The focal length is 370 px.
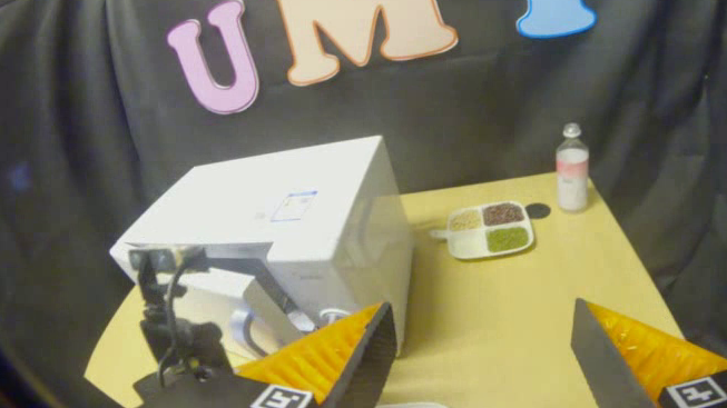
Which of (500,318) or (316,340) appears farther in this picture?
(500,318)

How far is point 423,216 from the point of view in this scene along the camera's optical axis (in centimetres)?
75.9

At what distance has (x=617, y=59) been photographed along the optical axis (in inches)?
19.79

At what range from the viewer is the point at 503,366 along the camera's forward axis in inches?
15.78

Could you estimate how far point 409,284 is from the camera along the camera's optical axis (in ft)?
1.962

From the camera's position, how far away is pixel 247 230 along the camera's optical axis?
0.422 metres

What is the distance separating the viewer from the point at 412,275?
615mm

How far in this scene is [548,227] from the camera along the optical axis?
23.19 inches

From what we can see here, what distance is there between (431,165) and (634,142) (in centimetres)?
47.1

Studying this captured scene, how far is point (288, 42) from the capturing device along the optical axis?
680mm

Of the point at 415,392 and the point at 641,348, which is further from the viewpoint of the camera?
the point at 415,392

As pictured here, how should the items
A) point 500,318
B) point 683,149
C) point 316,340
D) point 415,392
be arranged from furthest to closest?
point 683,149 > point 500,318 > point 415,392 > point 316,340

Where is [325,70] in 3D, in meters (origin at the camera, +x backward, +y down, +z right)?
(-0.699, -0.306, -0.093)

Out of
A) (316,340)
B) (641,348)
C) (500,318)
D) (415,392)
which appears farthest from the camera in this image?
(500,318)

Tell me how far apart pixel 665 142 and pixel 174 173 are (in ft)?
4.594

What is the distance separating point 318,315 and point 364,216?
0.150 metres

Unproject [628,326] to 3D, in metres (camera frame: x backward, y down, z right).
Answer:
(-0.096, 0.055, 0.089)

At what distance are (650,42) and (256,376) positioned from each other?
79.7cm

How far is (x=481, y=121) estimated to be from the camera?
687mm

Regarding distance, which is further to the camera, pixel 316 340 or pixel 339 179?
pixel 339 179

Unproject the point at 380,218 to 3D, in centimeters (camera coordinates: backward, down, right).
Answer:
(-50.5, 2.3, 2.3)

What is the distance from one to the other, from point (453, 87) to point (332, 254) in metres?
0.486

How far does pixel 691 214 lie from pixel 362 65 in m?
0.903
